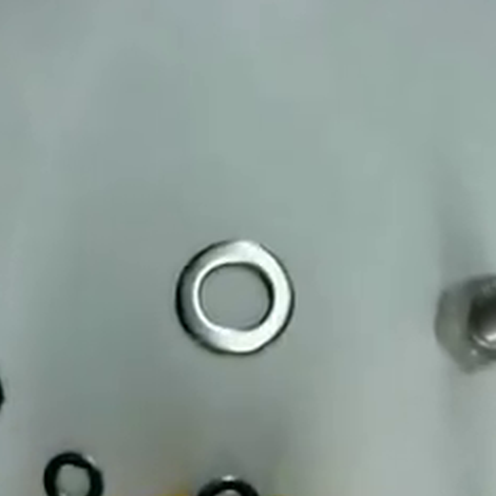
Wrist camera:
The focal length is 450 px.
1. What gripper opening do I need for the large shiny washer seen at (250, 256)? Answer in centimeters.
3
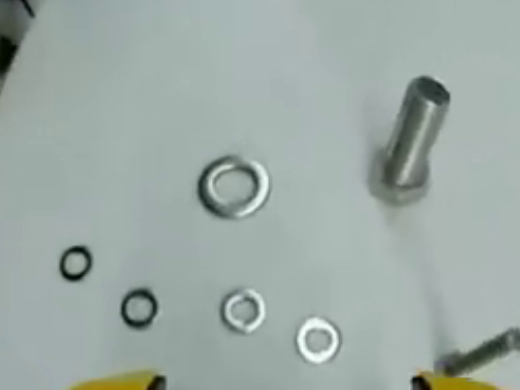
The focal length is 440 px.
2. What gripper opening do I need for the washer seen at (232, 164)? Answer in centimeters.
3
